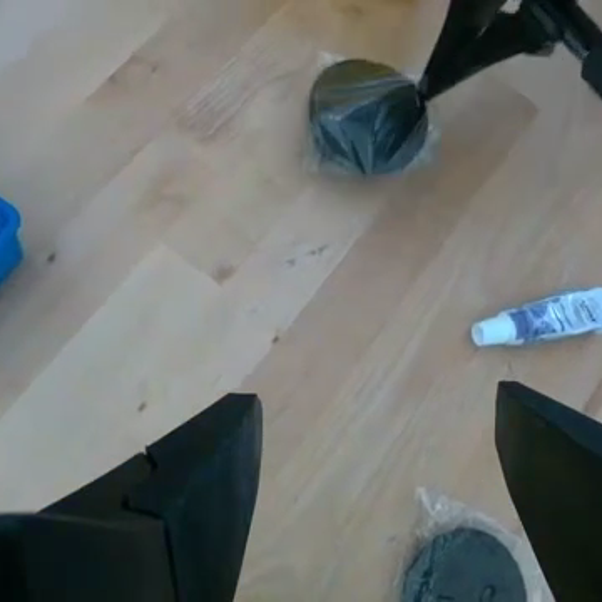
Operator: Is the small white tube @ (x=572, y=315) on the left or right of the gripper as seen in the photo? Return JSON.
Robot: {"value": "right"}
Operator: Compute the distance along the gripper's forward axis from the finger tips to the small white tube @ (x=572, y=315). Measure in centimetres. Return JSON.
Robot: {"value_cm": 23.0}
